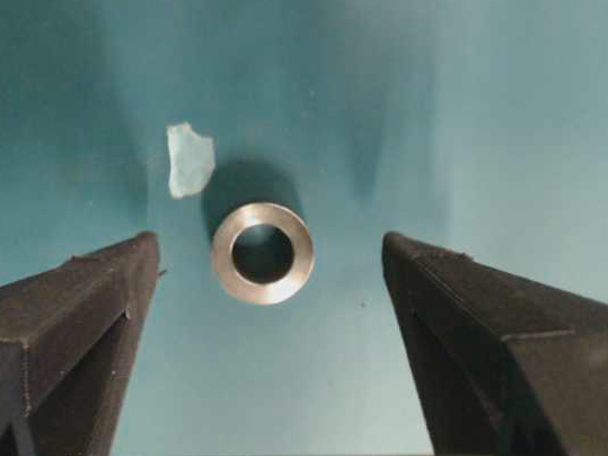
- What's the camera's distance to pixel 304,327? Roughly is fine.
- 190 mm
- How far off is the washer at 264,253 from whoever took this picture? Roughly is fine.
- 185 mm
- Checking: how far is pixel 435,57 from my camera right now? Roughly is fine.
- 180 mm
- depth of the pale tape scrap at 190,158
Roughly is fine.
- 180 mm
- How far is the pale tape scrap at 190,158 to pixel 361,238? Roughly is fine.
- 49 mm
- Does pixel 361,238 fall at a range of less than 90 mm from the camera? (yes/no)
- No
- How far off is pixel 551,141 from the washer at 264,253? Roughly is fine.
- 79 mm
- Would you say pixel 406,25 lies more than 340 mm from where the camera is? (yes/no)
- No
